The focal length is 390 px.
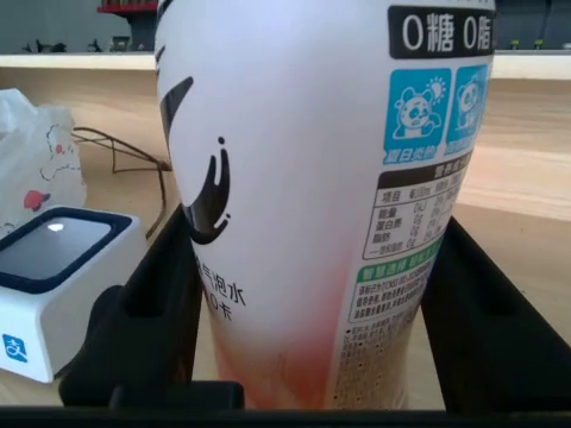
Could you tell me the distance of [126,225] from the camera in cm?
31.1

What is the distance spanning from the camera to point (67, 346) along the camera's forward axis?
256 millimetres

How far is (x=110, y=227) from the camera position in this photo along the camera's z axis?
0.311 meters

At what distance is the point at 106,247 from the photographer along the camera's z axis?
0.930 feet

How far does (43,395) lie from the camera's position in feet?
0.834

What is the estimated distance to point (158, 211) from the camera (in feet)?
1.770

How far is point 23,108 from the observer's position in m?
0.480
